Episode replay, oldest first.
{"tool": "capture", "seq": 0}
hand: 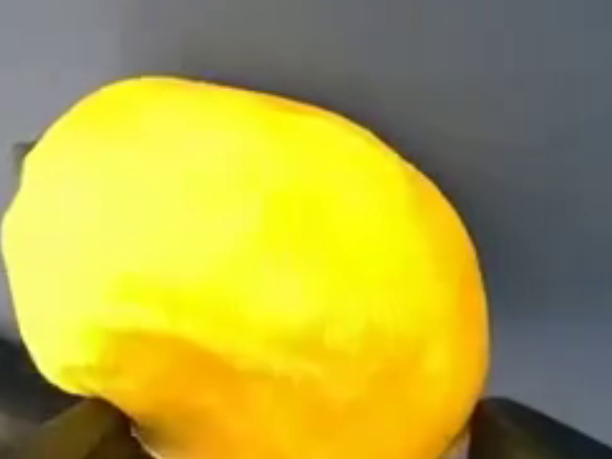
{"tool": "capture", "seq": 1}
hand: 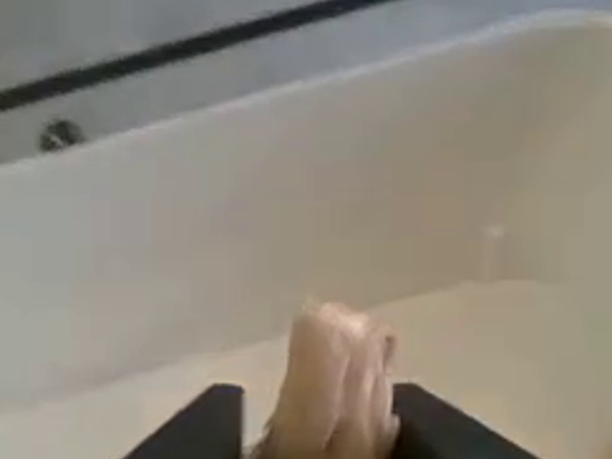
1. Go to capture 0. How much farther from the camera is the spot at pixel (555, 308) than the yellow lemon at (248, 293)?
Roughly 3.6 cm
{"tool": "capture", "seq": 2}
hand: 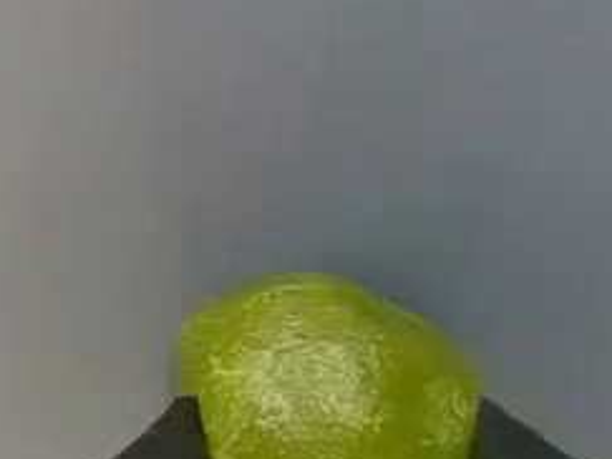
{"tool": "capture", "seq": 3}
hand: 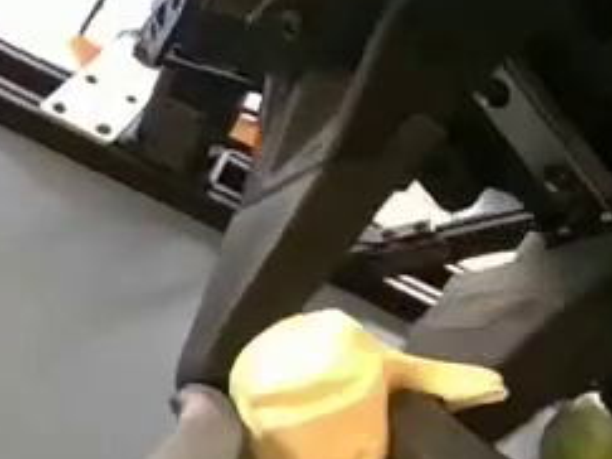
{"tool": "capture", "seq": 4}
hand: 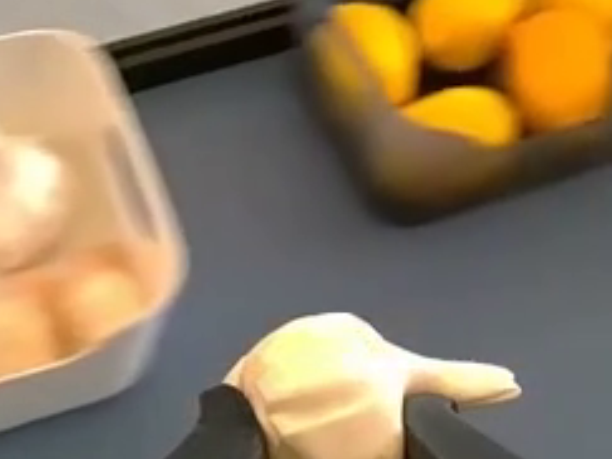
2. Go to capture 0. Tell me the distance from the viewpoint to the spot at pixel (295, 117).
Roughly 10.2 cm
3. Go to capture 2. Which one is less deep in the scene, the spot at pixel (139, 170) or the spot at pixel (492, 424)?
The spot at pixel (492, 424)
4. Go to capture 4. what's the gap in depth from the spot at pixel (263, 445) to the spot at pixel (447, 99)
Roughly 29.1 cm
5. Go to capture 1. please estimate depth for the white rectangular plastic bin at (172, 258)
Roughly 18.3 cm
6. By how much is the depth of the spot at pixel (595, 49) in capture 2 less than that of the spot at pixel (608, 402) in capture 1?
7.6 cm
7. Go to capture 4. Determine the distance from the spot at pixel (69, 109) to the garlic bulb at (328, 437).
Roughly 27.8 cm
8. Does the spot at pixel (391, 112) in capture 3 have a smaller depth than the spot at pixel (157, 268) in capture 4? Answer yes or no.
Yes
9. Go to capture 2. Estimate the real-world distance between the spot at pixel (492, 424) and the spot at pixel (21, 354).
Roughly 7.2 cm
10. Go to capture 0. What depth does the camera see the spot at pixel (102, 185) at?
Roughly 9.9 cm
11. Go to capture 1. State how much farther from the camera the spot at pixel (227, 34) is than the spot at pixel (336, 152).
Roughly 149.9 cm
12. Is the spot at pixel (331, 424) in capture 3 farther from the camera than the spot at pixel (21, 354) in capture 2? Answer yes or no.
No
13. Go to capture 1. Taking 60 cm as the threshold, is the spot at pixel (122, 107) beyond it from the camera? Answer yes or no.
Yes
